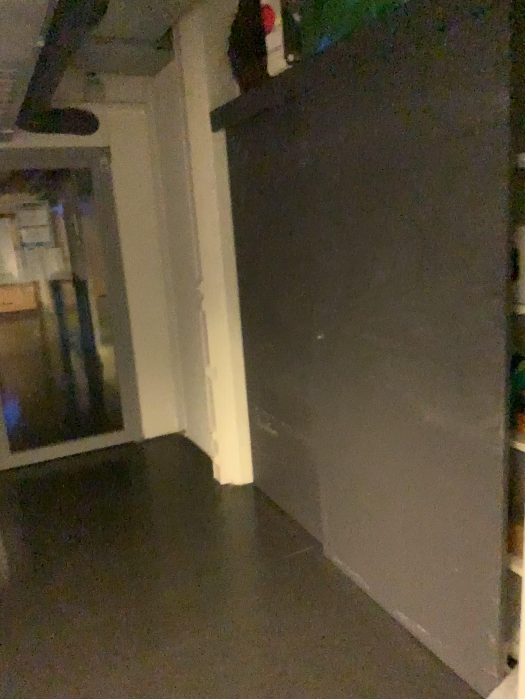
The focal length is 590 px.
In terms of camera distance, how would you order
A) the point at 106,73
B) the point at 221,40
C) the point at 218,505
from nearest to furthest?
the point at 221,40 < the point at 218,505 < the point at 106,73

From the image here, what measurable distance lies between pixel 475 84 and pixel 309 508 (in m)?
2.02

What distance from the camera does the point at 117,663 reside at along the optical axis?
2107 millimetres

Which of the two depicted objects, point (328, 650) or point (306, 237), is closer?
point (328, 650)

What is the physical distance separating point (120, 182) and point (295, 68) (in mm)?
2086

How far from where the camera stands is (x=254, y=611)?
2.34 metres

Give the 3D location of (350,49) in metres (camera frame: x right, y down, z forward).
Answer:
(0.30, -0.99, 1.97)

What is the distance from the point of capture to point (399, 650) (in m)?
2.08

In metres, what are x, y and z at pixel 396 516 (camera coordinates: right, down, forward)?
(0.50, 0.64, 2.15)

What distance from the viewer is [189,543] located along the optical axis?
2.87 meters

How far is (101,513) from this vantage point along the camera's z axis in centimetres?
323

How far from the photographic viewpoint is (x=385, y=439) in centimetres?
214

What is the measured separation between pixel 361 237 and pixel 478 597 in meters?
1.23

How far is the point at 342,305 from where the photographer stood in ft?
7.51

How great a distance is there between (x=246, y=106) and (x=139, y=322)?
1.94m

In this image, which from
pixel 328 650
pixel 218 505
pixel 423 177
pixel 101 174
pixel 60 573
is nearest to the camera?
pixel 423 177

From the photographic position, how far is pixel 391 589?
2.25m

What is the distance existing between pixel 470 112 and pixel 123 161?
2942 millimetres

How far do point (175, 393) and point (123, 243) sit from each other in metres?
1.15

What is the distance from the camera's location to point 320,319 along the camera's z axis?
248 centimetres

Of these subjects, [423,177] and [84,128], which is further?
[84,128]

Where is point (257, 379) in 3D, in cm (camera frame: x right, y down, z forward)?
(-2, 21, 321)

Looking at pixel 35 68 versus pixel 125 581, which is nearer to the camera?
pixel 35 68
